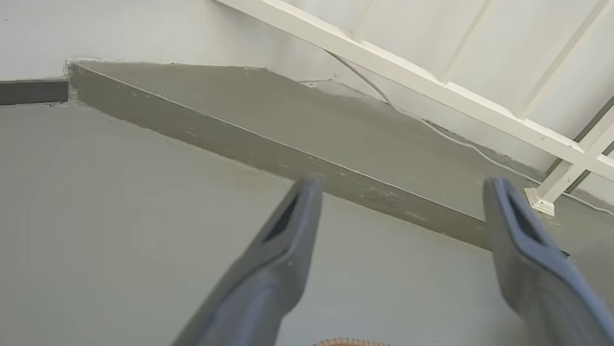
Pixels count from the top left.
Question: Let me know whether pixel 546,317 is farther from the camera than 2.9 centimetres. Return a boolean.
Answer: true

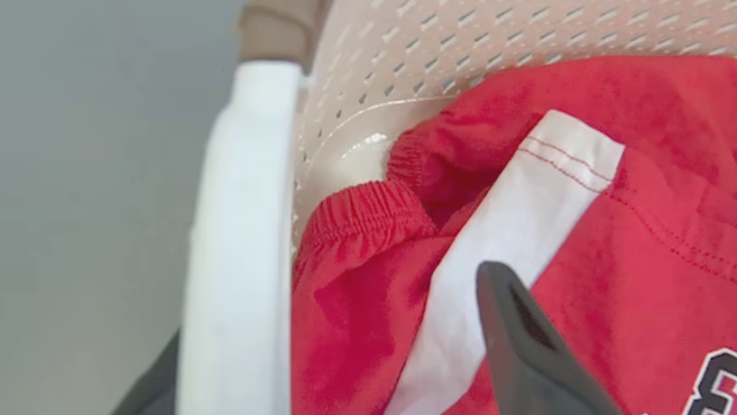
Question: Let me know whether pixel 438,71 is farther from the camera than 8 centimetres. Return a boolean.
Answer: true

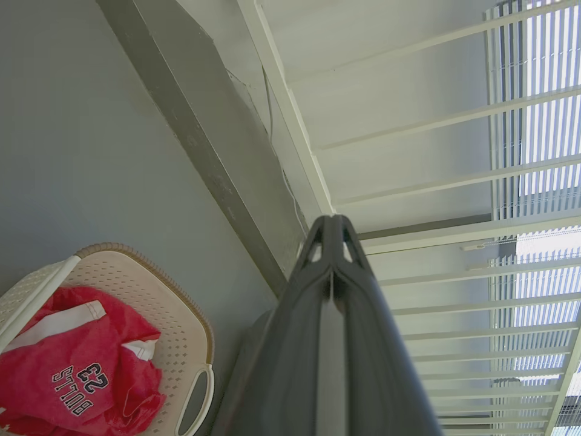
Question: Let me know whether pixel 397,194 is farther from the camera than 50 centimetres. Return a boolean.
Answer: true

